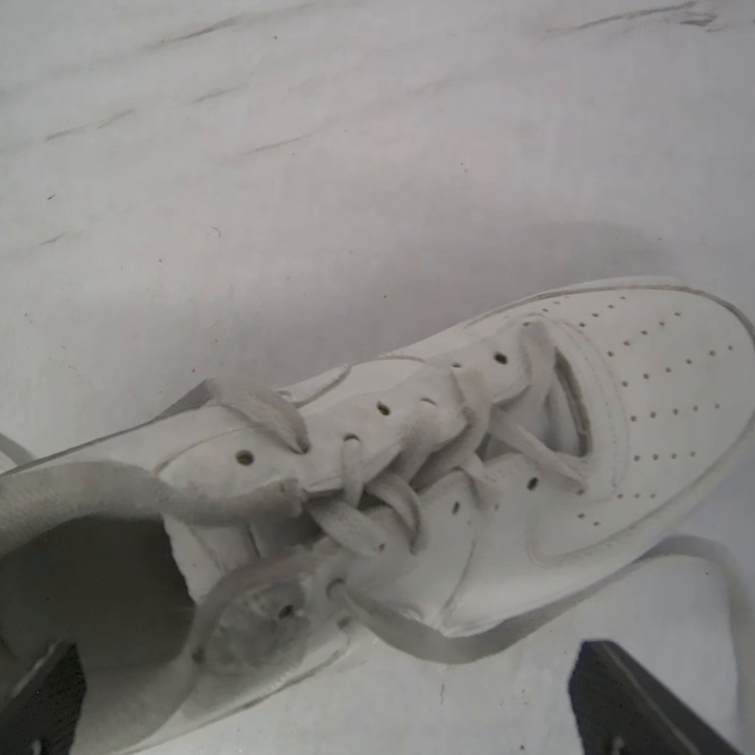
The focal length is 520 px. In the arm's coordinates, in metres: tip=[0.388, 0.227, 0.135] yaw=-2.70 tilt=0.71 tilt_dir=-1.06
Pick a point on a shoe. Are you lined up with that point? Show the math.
Shoe: pixel (421, 498)
Spot straight below the gripper: (346, 583)
Error right in the image: about 0.022 m
Error up in the image: about 0.030 m
Image right, in the arm's axes = (cos(yaw), sin(yaw)) = (cos(-2.70), sin(-2.70)) = (-0.904, -0.427)
Image up, in the arm's axes = (-sin(yaw), cos(yaw)) = (0.427, -0.904)
Move = error right * image right + error up * image up = 0.022 * (-0.904, -0.427) + 0.030 * (0.427, -0.904) = (-0.007, -0.037) m
Target = tip + move = (0.388, 0.227) + (-0.007, -0.037) = (0.381, 0.190) m
Distance to move = sqrt((-0.007)^2 + (-0.037)^2) = 0.038 m
Lined up (within 0.02 m)? 0.038 >= 0.02, so no
